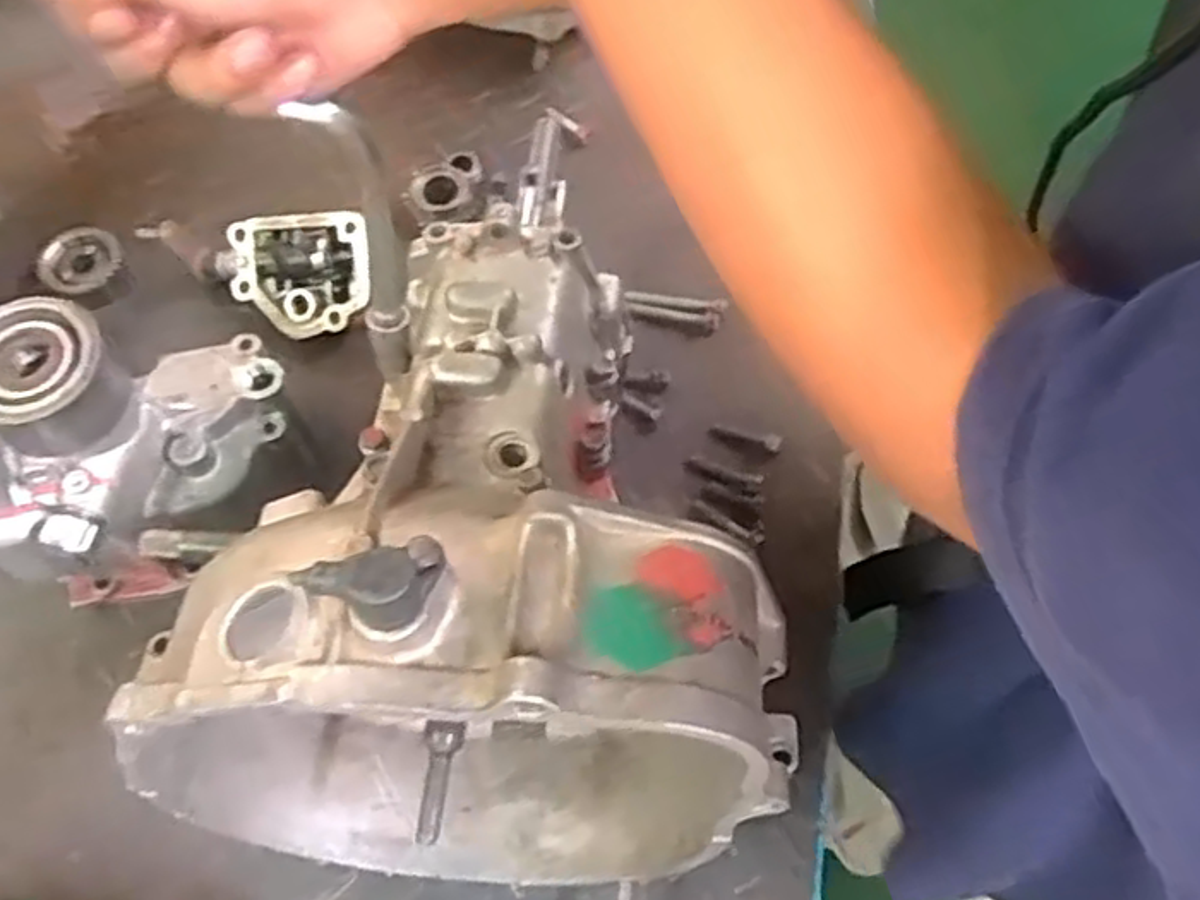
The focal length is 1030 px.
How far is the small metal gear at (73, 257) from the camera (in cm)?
75.0
